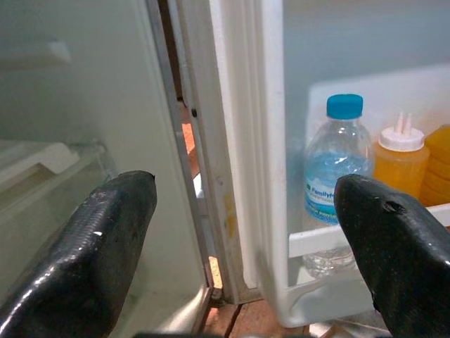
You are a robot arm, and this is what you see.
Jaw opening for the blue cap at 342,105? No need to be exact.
1in.
